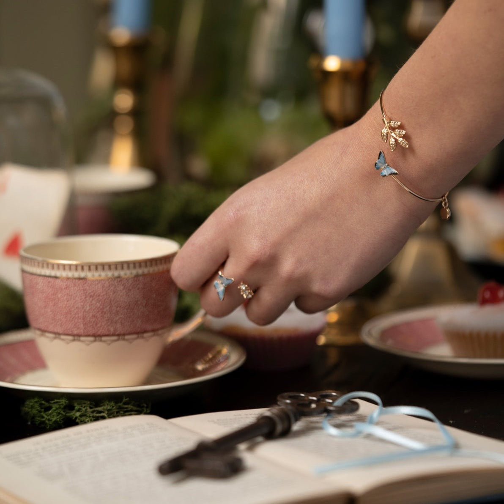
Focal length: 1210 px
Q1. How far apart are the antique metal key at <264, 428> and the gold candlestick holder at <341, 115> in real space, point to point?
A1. ~29.8 centimetres

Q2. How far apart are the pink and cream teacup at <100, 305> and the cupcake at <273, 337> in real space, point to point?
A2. ~12.1 centimetres

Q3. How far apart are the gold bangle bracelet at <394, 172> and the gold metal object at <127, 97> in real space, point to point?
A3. ~53.3 centimetres

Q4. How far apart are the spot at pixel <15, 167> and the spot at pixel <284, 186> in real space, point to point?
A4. ~27.1 centimetres

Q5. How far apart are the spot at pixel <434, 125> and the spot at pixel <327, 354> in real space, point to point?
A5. ~20.8 centimetres

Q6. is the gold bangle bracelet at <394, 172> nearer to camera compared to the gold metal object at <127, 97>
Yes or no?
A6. Yes.

